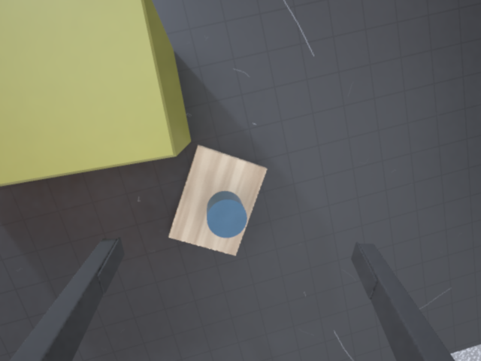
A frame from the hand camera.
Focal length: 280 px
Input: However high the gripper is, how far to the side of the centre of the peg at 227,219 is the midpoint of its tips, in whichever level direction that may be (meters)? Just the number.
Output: 0.003
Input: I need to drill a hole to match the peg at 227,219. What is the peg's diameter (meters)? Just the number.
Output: 0.025
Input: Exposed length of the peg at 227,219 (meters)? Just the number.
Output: 0.024
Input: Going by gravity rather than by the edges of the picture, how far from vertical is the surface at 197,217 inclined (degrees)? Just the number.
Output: 90
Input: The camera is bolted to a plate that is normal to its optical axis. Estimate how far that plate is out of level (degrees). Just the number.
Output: 13
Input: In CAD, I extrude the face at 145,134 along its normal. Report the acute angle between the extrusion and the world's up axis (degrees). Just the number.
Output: 0
